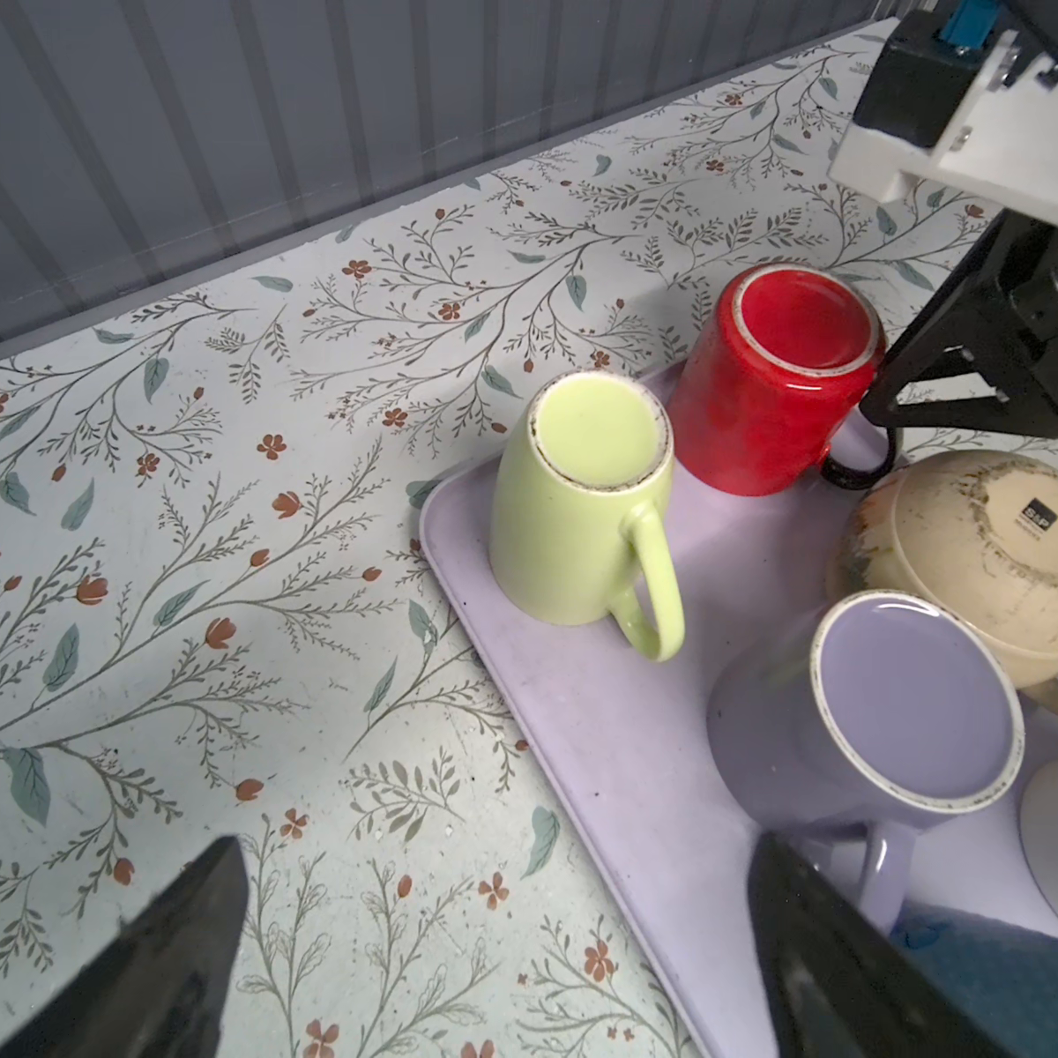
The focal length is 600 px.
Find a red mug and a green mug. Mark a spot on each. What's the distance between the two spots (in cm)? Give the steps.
Red mug: pixel (791, 346), depth: about 28.6 cm
Green mug: pixel (585, 465), depth: about 22.9 cm
Gap across the image: about 12.3 cm
Depth gap = 28.6 - 22.9 = 5.7 cm
Straight-line distance = sqrt(gap across the image^2 + depth gap^2) = sqrt(12.3^2 + 5.7^2) = 13.6 cm
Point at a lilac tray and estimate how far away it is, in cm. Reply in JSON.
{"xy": [609, 711], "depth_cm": 28.8}
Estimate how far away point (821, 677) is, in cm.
21.2
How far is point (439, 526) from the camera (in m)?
0.328
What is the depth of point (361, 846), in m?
0.263
